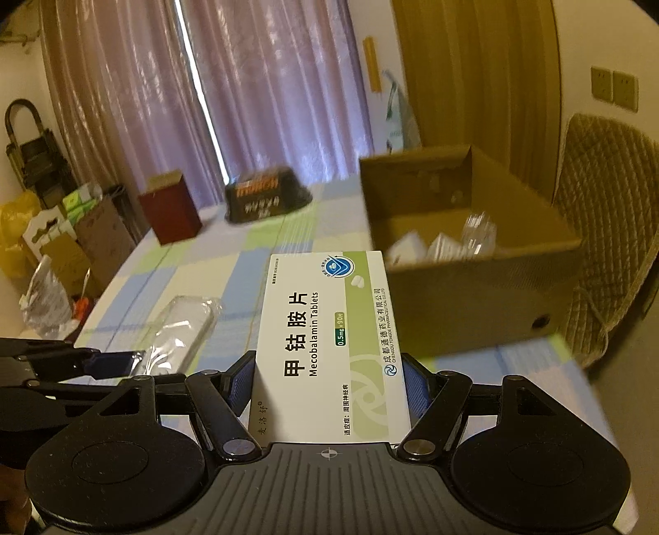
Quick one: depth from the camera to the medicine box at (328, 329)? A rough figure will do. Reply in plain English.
I'd estimate 0.14 m.

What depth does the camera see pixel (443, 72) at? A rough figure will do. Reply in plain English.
It's roughly 0.59 m from the lens.

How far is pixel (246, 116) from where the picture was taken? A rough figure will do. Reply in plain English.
Its depth is about 1.38 m.

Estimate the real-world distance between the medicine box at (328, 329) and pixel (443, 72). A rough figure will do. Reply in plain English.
About 0.76 m, straight-line.

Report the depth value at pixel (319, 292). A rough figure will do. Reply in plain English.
That's 0.15 m.

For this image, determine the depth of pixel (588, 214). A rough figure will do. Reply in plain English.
0.56 m or so.

